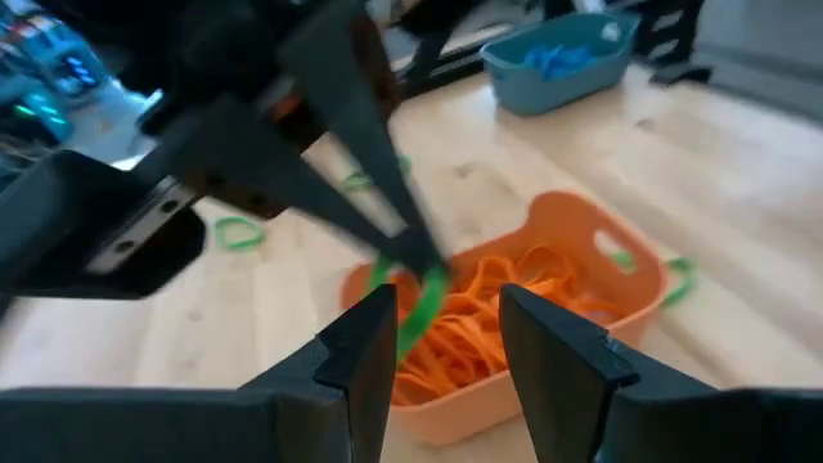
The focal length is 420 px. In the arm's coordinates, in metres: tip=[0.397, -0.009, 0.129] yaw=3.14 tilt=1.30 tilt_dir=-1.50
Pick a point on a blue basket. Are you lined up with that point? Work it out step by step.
Blue basket: at (527, 94)
Going straight down, the gripper lands: below the picture
Error right in the picture ≈ 0.088 m
Error up in the picture ≈ 0.360 m
Picture right, in the arm's axes = (cos(yaw), sin(yaw)) = (cos(3.14), sin(3.14)) = (-1.000, 0.002)
Picture up, in the arm's axes = (-sin(yaw), cos(yaw)) = (-0.002, -1.000)
Move = error right × picture right + error up × picture up = 0.088 × (-1.000, 0.002) + 0.360 × (-0.002, -1.000) = (-0.089, -0.360) m
Target = tip + move = (0.397, -0.009) + (-0.089, -0.360) = (0.308, -0.369) m
Distance to move = √((-0.089)² + (-0.360)²) = 0.371 m
Lined up (within 0.02 m)? 0.371 ≥ 0.02, so no
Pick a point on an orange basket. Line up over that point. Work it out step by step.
Orange basket: at (570, 224)
Going straight down, the gripper lands: below the picture
Error right in the picture ≈ 0.063 m
Error up in the picture ≈ 0.125 m
Picture right, in the arm's axes = (cos(yaw), sin(yaw)) = (cos(3.14), sin(3.14)) = (-1.000, 0.002)
Picture up, in the arm's axes = (-sin(yaw), cos(yaw)) = (-0.002, -1.000)
Move = error right × picture right + error up × picture up = 0.063 × (-1.000, 0.002) + 0.125 × (-0.002, -1.000) = (-0.063, -0.125) m
Target = tip + move = (0.397, -0.009) + (-0.063, -0.125) = (0.334, -0.134) m
Distance to move = √((-0.063)² + (-0.125)²) = 0.140 m
Lined up before moving (within 0.02 m)? 0.140 ≥ 0.02, so no
